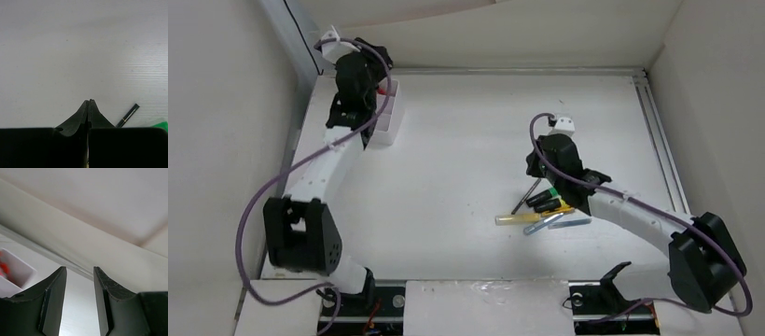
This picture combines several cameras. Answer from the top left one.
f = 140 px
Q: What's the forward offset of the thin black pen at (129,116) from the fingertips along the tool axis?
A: 34 millimeters
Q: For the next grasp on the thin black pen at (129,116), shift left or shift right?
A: right
